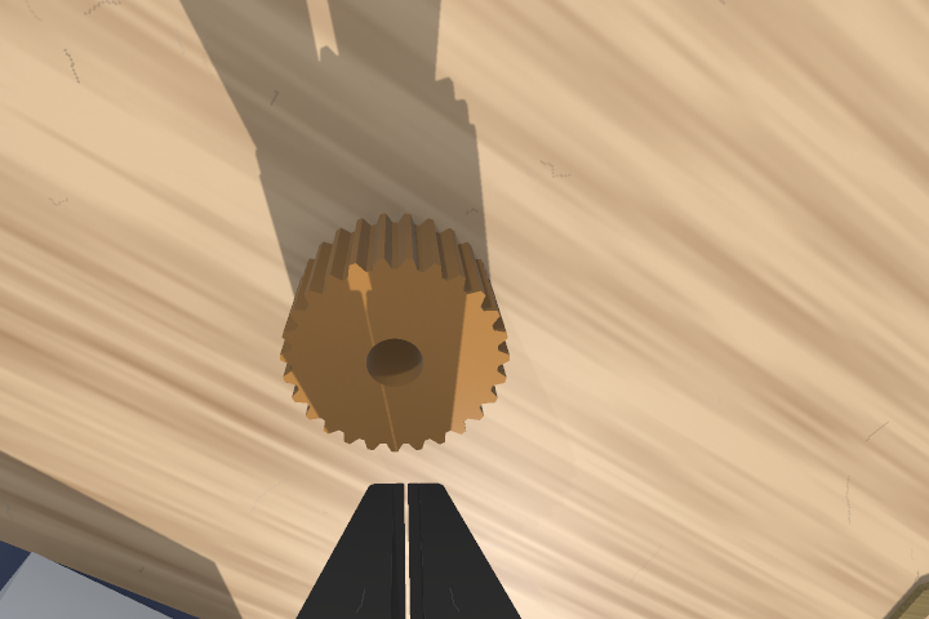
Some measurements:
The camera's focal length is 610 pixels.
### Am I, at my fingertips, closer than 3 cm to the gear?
Nope

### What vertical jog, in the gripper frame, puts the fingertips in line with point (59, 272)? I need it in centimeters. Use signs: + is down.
-4.0

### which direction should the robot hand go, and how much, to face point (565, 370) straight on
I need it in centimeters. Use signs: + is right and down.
3.6, -1.6

